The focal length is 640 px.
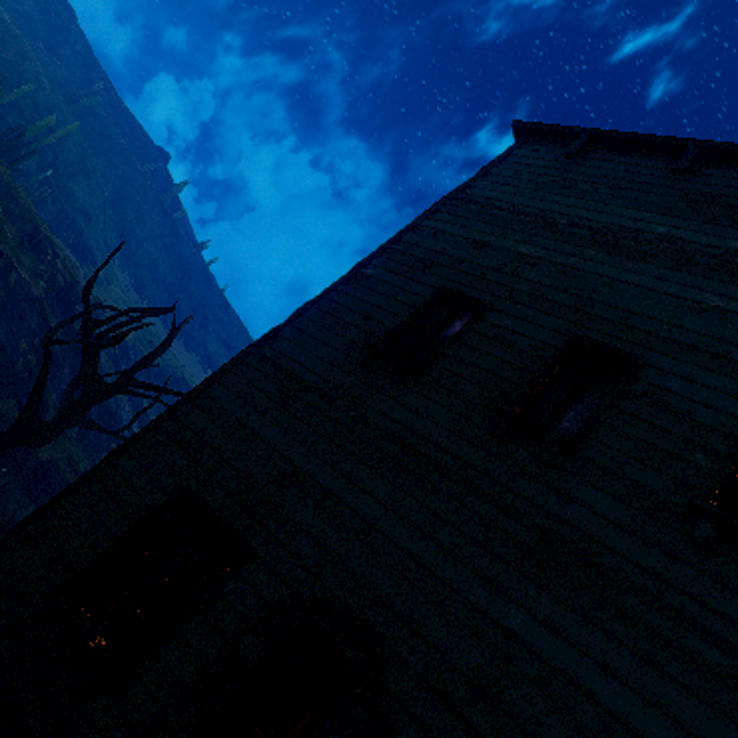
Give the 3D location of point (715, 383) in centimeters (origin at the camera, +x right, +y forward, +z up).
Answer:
(324, 578, -12)

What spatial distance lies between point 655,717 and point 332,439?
12.4ft

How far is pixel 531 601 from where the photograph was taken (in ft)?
16.2

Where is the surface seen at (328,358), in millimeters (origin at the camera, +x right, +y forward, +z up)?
(-482, 7886, 166)

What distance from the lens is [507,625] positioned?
4.88 metres

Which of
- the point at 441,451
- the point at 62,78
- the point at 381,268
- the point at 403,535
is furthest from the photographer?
the point at 62,78

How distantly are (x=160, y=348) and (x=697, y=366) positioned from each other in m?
12.8

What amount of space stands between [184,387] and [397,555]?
182 ft

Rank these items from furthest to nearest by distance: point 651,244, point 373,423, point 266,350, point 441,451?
point 266,350 → point 651,244 → point 373,423 → point 441,451

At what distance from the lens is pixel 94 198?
61.1 m

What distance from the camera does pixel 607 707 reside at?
428 centimetres

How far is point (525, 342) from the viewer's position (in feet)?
23.0

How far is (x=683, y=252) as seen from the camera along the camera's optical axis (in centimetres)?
724

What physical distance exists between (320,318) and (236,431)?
1.97 metres

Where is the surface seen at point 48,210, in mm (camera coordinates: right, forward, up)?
(-26184, 53516, 13277)

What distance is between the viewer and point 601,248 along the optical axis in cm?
776

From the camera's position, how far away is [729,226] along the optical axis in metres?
7.30

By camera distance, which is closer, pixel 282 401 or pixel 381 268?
pixel 282 401

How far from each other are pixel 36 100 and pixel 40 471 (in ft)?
149

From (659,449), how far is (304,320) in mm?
4849

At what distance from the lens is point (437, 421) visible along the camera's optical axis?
6554 millimetres

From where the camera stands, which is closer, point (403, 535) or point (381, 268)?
point (403, 535)
